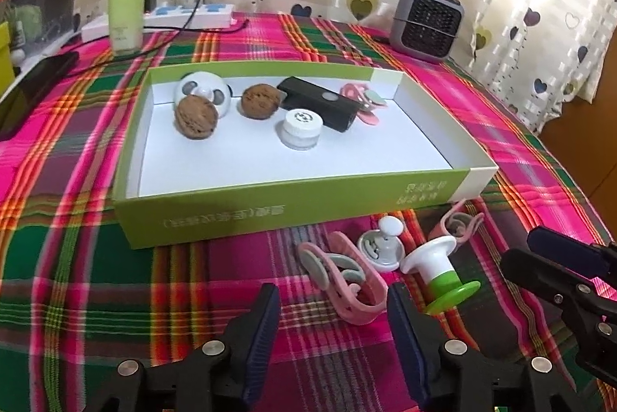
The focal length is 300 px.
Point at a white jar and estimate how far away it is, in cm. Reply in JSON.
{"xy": [302, 126], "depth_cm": 19.1}
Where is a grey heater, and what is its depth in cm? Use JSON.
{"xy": [428, 18], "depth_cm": 39.3}
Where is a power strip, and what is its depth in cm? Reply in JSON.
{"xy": [211, 15], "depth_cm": 33.7}
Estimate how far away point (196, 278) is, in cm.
13.0
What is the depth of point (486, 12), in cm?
54.7
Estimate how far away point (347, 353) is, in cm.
12.5
